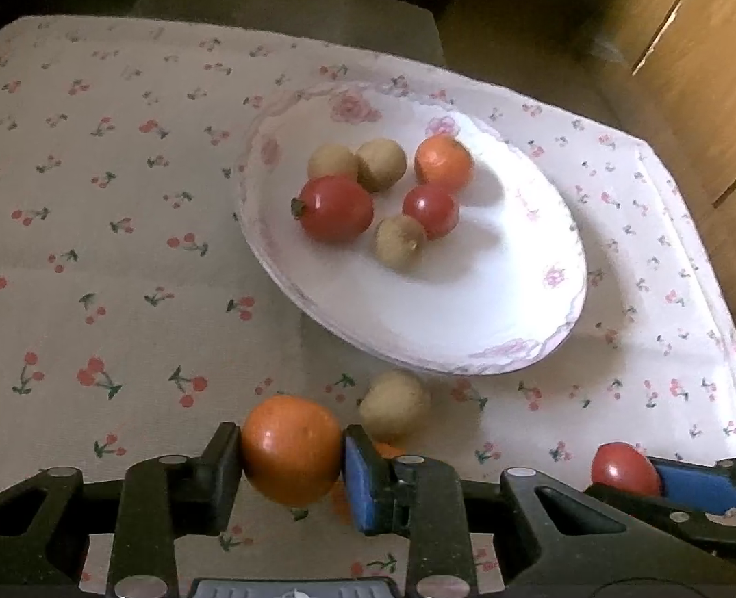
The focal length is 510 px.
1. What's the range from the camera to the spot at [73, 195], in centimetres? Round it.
22
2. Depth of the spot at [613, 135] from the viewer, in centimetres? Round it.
41
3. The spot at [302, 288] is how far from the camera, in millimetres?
213
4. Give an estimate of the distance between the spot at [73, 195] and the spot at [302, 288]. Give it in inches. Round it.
5
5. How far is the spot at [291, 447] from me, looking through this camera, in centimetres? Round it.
14
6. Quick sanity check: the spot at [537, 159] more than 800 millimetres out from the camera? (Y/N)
N
